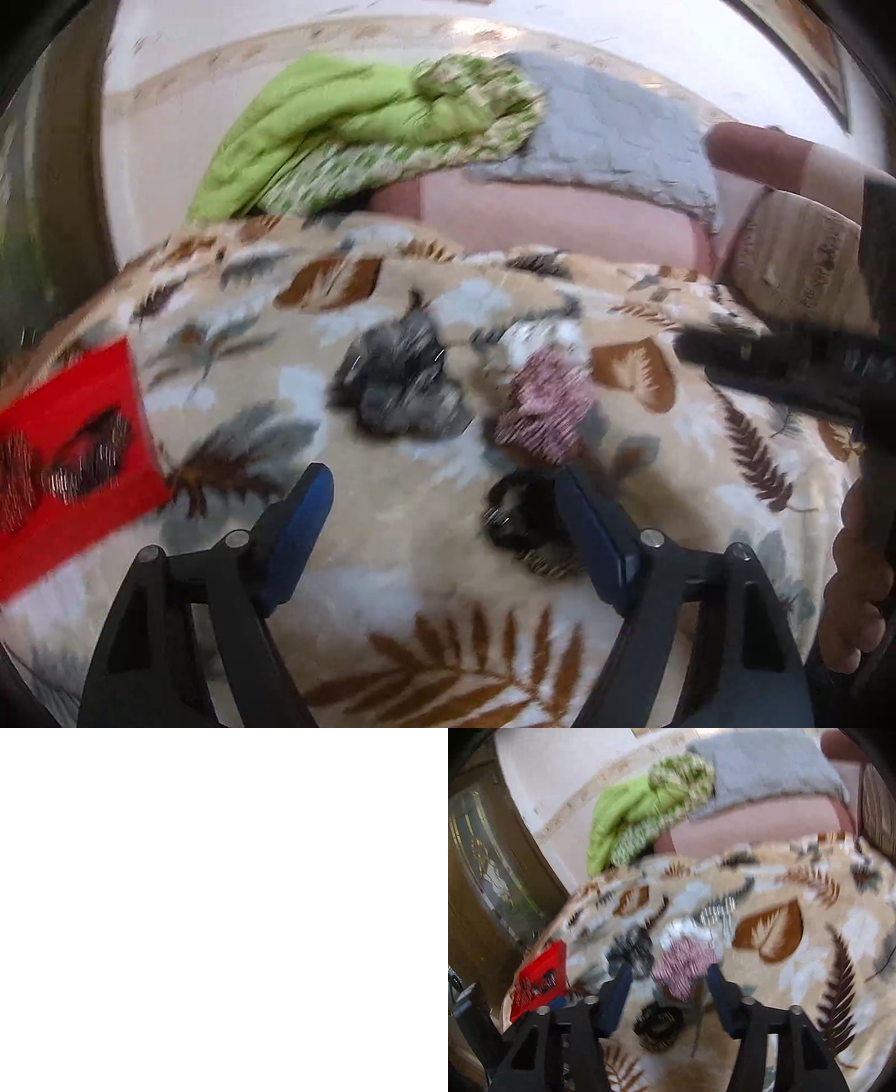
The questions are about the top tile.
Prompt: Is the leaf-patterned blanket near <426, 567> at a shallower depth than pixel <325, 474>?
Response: No.

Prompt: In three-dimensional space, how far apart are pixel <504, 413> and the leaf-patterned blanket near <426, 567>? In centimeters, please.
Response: 14.0 cm.

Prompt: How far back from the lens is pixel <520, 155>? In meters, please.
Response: 0.538 m.

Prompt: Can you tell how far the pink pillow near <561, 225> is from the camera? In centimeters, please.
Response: 57.7 cm.

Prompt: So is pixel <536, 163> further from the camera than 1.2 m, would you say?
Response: No.

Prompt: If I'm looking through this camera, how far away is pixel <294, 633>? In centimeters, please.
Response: 11.8 cm.

